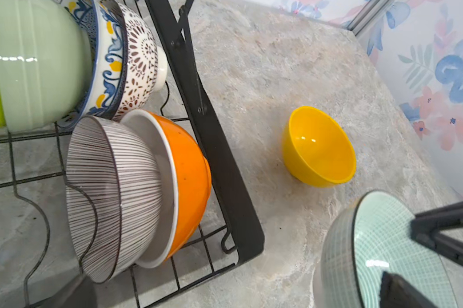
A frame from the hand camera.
Relative to the fingertips, the closer of the yellow bowl at [318, 155] and the white striped bowl at [120, 194] is the white striped bowl.
